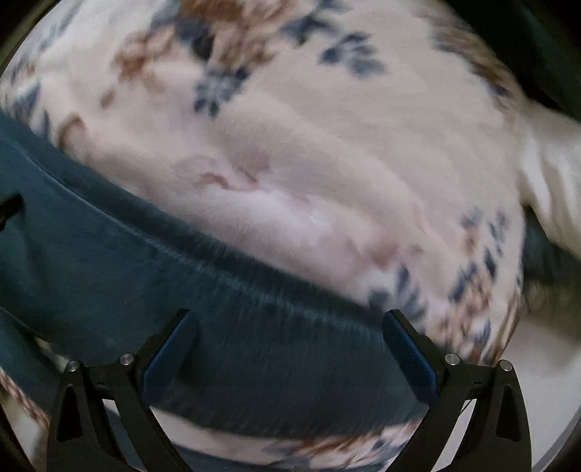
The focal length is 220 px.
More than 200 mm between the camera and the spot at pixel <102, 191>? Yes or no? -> no
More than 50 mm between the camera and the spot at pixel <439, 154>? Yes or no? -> yes
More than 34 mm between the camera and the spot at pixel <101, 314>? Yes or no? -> yes
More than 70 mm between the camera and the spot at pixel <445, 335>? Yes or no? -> yes
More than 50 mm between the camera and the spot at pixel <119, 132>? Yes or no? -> yes
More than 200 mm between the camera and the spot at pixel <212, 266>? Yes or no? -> no
